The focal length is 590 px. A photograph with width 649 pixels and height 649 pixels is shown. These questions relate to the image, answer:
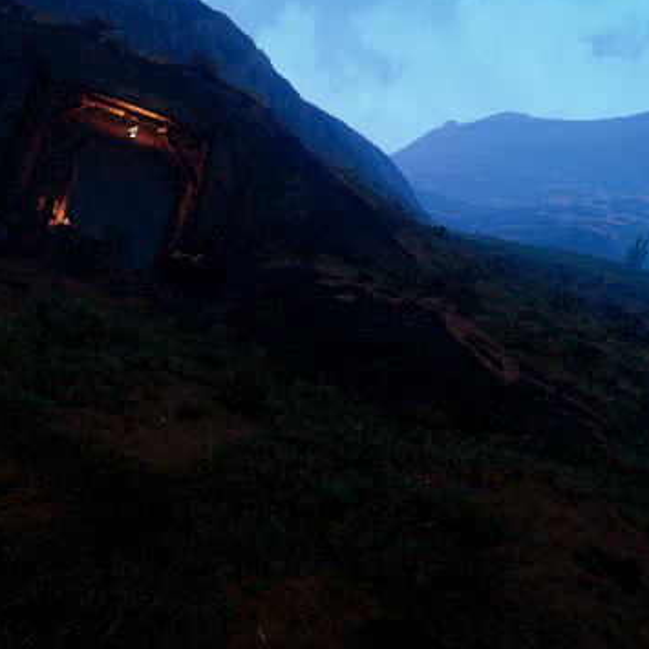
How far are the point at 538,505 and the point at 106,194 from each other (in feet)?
96.8

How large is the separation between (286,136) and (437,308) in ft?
37.1

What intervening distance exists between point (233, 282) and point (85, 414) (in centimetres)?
1093

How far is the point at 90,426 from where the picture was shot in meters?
4.19

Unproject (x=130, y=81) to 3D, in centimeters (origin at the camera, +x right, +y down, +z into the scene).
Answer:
(-668, -831, 1965)

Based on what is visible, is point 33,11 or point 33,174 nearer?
point 33,174

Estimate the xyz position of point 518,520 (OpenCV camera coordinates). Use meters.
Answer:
(1.73, 1.80, 5.64)

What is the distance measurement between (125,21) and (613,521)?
46.6 m

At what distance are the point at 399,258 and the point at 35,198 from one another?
1156 cm

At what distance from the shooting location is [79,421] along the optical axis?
13.9 ft

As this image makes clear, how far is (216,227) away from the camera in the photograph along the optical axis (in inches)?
701

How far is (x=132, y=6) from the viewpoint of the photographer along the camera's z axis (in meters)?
43.5

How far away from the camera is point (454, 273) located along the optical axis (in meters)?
19.1

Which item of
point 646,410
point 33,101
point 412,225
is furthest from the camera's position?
point 412,225

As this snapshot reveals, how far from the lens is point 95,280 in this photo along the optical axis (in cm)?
1414

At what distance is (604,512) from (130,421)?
509 centimetres

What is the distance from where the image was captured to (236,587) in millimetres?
2675

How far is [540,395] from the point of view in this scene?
10.5 meters

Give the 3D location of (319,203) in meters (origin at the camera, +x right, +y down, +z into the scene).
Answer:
(-0.30, -3.98, 19.91)

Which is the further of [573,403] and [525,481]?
[573,403]

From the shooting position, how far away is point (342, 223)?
19.9 metres

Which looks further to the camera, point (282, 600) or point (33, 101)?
point (33, 101)

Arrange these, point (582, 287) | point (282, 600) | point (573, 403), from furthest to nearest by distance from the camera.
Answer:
point (582, 287) → point (573, 403) → point (282, 600)
